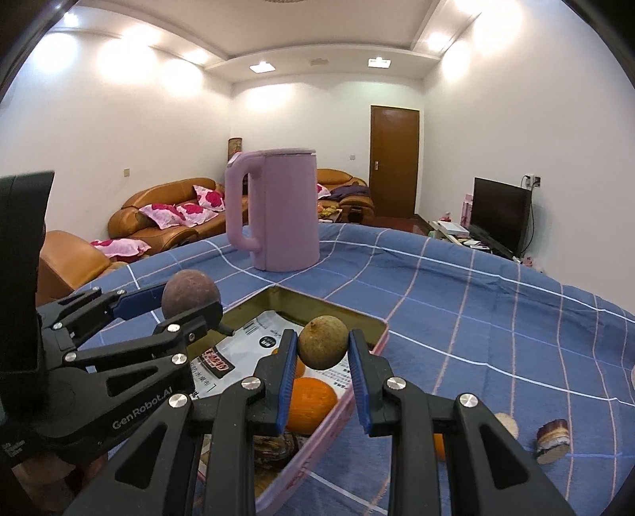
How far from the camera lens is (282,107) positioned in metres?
3.626

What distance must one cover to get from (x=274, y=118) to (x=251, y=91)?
813 mm

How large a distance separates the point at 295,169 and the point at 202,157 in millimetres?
3770

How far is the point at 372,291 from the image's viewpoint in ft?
1.186

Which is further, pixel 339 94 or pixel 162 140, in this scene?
pixel 339 94

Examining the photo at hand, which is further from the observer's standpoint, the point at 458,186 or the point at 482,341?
the point at 458,186

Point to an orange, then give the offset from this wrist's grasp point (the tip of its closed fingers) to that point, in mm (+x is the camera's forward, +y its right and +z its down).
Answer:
[312,402], offset (23, -6, 53)

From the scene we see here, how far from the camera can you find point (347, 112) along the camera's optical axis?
3565 mm

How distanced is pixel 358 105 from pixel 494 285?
4356 mm

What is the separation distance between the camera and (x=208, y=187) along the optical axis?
313.6cm

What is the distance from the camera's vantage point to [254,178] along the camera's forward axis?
36.5 centimetres

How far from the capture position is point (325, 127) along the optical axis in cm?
371.8

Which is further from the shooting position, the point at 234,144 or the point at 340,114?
the point at 234,144

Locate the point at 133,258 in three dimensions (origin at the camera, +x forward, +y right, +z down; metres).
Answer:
(1.136, -1.107, -0.089)

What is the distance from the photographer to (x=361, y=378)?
0.081 metres

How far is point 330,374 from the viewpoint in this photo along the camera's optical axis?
0.218m

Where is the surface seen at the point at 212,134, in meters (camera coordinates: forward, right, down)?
(3.340, -1.813, -2.339)

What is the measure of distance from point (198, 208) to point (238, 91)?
3.003m

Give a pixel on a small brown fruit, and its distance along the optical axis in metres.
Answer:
(322,342), 0.109 metres
